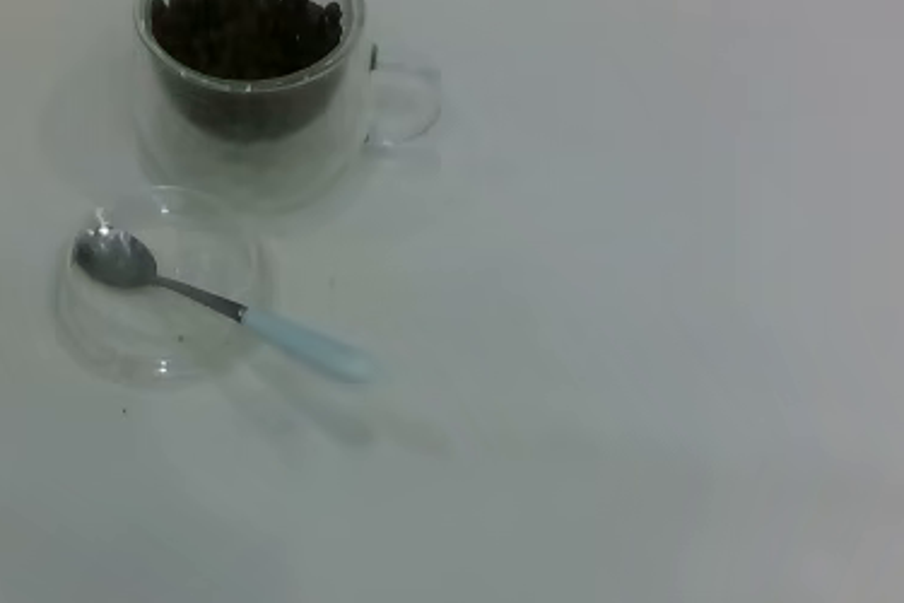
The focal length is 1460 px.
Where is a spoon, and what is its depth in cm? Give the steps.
Location: (107, 252)
Endpoints: (78, 234), (352, 382)
Size in the image = sqrt((352 - 78)^2 + (382 - 234)^2) = 311 px
True size ≈ 12.6 cm
Distance from the camera = focal length * true size / size in the image = 1460 * 12.6 / 311 = 59.2 cm
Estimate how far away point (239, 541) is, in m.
0.520
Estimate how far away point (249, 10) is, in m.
0.563
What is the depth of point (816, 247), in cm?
59.4
